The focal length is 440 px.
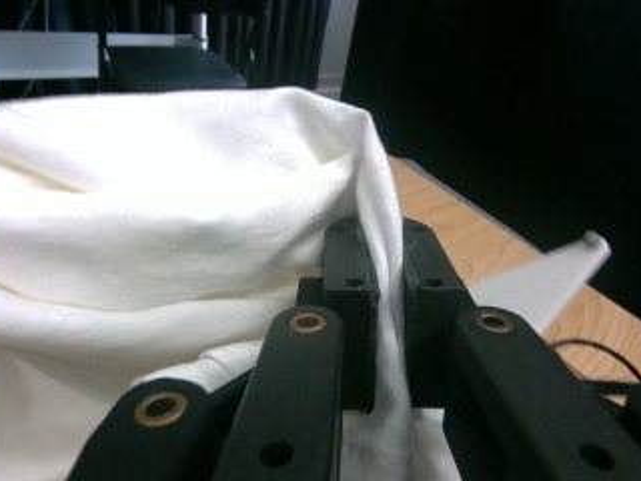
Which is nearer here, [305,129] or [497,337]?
[497,337]

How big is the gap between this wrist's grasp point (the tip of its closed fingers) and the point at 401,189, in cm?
47.6

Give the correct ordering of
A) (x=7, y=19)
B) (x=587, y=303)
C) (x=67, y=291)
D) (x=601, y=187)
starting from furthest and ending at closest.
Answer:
(x=7, y=19) > (x=601, y=187) > (x=587, y=303) > (x=67, y=291)

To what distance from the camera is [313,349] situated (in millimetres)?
66

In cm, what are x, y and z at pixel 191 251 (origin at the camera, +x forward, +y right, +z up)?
(10.5, -3.1, -0.3)

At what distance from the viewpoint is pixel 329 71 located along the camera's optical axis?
2.735m

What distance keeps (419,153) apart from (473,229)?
1071 millimetres

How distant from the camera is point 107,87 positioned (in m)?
1.237

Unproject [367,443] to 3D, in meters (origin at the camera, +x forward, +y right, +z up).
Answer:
(0.085, 0.009, -0.040)

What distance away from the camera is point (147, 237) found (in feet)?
0.333

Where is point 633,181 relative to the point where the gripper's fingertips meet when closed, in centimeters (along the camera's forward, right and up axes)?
(95.1, 77.8, 15.7)

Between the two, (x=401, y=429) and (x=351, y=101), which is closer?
(x=401, y=429)

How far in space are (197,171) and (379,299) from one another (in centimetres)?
5.9

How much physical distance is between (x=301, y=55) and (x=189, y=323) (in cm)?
263.2

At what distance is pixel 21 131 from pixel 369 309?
0.322 feet

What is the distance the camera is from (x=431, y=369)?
8.1cm

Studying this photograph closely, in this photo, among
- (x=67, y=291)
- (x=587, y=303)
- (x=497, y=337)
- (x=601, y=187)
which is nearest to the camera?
(x=497, y=337)

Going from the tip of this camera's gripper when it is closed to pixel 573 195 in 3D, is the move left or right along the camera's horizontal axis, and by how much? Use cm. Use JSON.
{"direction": "right", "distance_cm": 69.2}

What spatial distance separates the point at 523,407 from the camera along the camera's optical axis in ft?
0.175

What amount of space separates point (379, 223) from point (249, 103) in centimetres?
4.8

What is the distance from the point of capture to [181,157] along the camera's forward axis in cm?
11.4

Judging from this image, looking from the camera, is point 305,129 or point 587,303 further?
point 587,303

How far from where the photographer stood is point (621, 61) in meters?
1.026

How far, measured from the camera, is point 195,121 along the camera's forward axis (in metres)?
0.115

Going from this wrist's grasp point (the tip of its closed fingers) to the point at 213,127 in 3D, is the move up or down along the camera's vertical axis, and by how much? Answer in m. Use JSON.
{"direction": "up", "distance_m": 0.037}

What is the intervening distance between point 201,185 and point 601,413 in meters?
0.094

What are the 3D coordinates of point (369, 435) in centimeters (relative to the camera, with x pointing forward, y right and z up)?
(8.5, 1.0, -3.8)
